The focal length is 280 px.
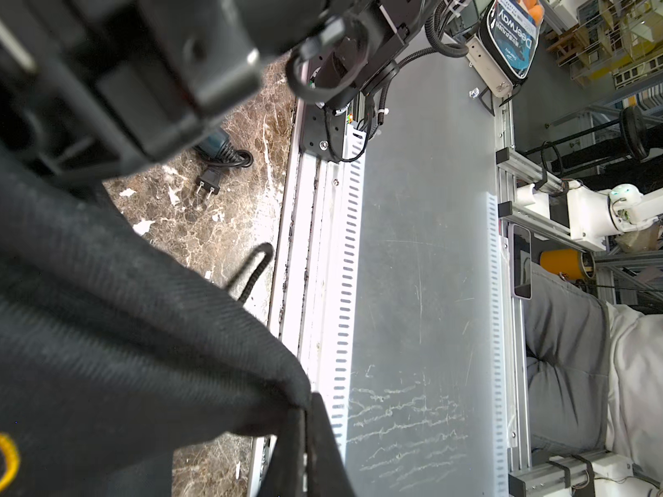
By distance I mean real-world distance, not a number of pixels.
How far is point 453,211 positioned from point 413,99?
217 mm

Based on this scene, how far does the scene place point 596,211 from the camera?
773mm

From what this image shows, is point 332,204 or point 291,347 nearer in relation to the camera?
point 291,347

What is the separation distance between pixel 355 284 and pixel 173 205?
26.4 cm

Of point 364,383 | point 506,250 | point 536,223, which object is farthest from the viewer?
point 536,223

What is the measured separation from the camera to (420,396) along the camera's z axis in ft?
1.515

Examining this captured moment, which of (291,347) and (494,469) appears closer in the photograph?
(291,347)

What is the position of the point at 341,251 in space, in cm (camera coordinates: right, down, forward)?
(1.2, 0.4, 41.5)

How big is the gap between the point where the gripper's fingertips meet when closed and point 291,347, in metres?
0.275

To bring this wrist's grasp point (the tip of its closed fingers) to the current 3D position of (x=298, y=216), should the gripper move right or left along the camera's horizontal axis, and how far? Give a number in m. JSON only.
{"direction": "left", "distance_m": 0.038}

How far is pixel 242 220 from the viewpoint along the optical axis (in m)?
0.340

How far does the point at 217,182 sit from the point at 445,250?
0.421m

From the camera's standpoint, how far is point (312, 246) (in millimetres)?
390

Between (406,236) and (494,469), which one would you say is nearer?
(406,236)

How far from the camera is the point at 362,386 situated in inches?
15.95

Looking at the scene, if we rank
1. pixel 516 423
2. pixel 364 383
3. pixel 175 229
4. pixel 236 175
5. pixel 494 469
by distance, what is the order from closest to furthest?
pixel 175 229
pixel 236 175
pixel 364 383
pixel 494 469
pixel 516 423

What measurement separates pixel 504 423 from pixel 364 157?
0.541m

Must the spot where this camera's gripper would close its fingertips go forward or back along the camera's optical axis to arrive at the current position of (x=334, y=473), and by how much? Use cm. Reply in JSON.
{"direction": "back", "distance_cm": 3.3}

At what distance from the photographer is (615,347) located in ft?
2.645

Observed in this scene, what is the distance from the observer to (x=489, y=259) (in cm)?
61.9

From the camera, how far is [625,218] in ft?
2.460

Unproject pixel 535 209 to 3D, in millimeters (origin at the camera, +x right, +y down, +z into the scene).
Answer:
(507, -92, 753)

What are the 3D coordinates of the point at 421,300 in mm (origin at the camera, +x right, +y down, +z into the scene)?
(149, 83, 491)

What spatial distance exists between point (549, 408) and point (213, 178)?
2.951 ft

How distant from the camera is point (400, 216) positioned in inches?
19.28

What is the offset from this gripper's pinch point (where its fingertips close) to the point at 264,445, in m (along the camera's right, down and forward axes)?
(-0.071, 0.168, 0.228)

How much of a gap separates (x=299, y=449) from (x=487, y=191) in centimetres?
70.1
